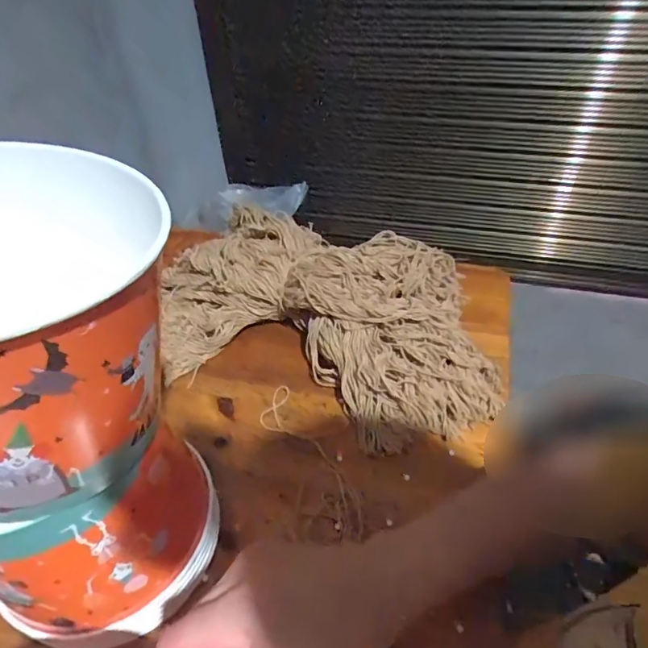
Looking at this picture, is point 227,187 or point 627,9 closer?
point 627,9

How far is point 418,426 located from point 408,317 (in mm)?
110

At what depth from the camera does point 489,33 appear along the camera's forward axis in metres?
0.24

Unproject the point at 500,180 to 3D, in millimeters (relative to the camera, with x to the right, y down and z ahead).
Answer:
(166, -136, 446)

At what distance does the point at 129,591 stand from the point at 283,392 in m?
0.23

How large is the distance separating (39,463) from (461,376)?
1.188 ft

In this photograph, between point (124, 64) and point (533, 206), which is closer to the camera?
point (533, 206)

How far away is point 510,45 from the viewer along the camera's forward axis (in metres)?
0.25

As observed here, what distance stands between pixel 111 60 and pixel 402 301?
1112 millimetres

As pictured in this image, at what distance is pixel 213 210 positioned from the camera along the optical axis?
4.481ft

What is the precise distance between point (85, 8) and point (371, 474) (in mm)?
1206

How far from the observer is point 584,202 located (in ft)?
1.49

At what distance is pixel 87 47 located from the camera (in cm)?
116.2

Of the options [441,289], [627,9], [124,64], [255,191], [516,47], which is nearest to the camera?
[627,9]

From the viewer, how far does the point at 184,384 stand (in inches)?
20.03

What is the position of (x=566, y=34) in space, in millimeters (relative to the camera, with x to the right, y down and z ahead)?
(119, -142, 232)

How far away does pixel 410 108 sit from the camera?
362 millimetres

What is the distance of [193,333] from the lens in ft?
1.81

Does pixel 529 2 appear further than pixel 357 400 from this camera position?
No

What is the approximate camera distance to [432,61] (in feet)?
0.94

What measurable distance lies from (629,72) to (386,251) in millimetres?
277

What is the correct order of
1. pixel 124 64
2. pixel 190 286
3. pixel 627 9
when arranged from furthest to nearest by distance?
pixel 124 64 → pixel 190 286 → pixel 627 9

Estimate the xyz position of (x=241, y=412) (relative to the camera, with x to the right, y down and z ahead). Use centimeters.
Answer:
(-8.6, 9.2, 49.2)
